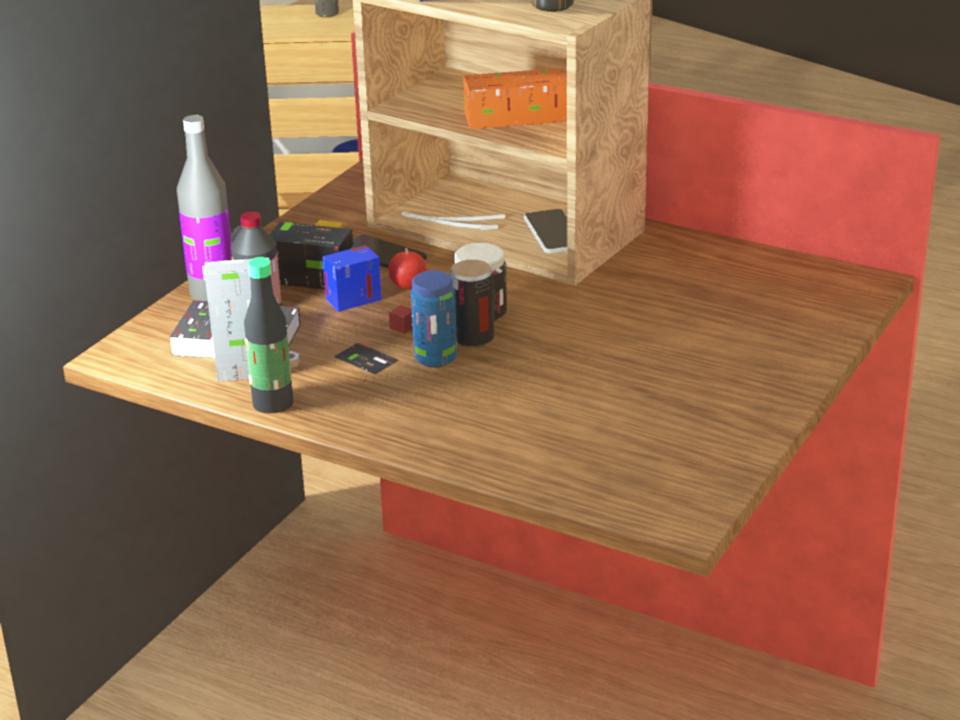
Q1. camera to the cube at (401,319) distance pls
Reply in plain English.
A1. In this image, the depth of the cube at (401,319) is roughly 277 centimetres.

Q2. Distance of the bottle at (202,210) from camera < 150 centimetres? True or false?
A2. false

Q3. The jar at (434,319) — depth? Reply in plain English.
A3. The image puts the jar at (434,319) at a depth of 264 centimetres.

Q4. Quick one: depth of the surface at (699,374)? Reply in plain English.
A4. Relative to the camera, the surface at (699,374) sits at a depth of 265 centimetres.

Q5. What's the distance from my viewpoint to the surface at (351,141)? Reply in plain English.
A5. The surface at (351,141) has a depth from the camera of 483 centimetres.

